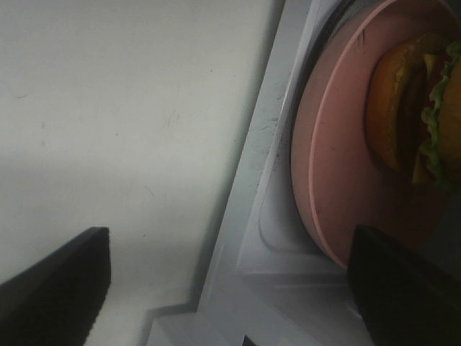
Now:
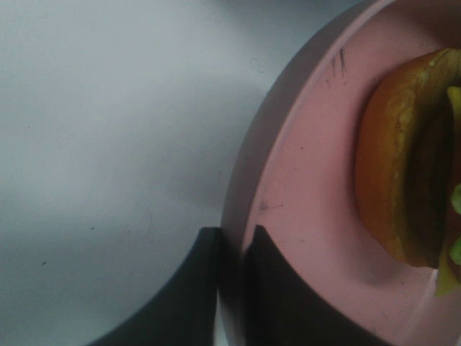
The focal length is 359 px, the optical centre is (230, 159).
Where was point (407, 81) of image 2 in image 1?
moved
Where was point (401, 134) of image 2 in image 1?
moved
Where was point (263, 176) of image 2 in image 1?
moved
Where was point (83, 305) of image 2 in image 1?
out of view
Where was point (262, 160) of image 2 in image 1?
moved
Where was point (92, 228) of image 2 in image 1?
out of view
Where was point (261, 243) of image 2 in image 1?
on the gripper
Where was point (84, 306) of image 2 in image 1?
out of view
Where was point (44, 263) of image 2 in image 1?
out of view
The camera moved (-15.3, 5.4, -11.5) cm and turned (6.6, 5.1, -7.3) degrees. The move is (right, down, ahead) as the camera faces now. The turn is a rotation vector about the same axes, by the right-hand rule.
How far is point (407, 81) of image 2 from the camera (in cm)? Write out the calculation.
In image 1: it moved, so can't triangulate
Depth by eye ≈ 14.9 cm
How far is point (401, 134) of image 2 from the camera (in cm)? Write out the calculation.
In image 1: it moved, so can't triangulate
Depth by eye ≈ 14.5 cm
